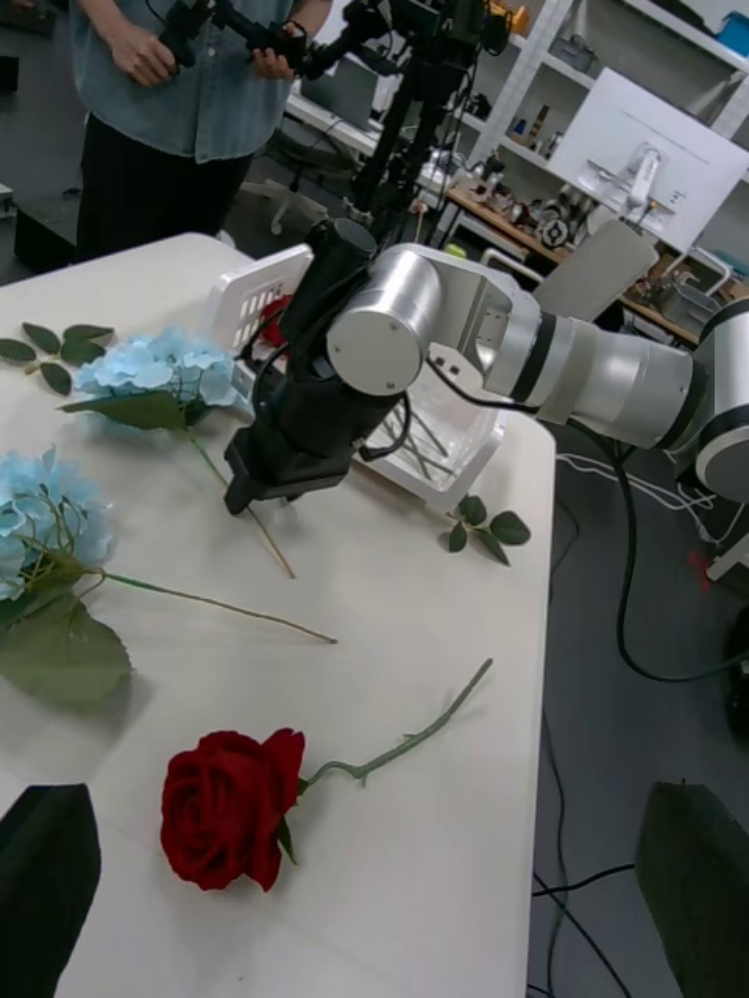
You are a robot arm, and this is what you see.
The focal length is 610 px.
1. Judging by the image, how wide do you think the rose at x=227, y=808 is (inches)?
I'd put it at 2.9in.
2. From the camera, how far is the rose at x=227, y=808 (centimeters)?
Somewhere near 33.1cm.
